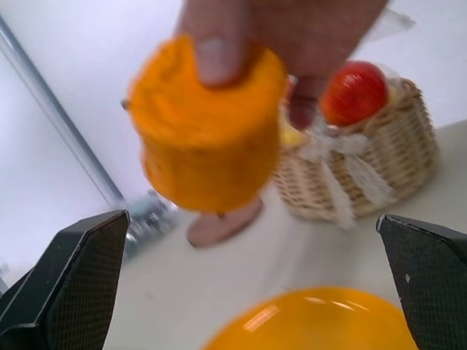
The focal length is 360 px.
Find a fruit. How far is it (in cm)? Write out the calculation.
Location: (210, 139)
Opposite edges: (131, 117), (278, 133)
Span in the image = √((278 − 131)² + (133 − 117)²) = 148 px
Actual span ≈ 5.4 cm
Depth = focal length × actual span ÷ span in the image = 360 × 5.4 ÷ 148 = 13.1 cm
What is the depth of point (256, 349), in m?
0.299
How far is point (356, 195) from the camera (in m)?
0.393
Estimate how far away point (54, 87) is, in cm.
88.3
